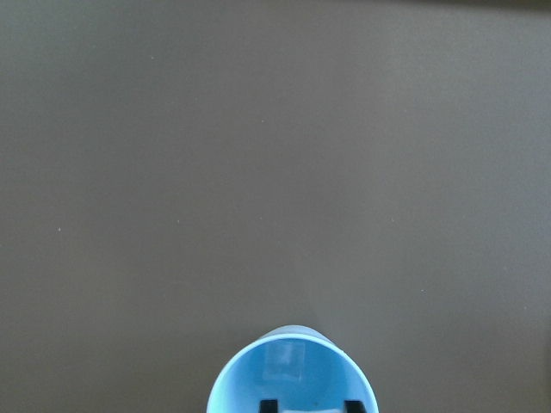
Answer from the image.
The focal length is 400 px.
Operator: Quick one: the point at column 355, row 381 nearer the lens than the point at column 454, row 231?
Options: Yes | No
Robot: Yes
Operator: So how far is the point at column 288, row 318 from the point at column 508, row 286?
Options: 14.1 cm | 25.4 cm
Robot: 14.1 cm
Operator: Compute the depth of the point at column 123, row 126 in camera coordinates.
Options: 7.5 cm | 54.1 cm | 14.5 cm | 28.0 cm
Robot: 28.0 cm
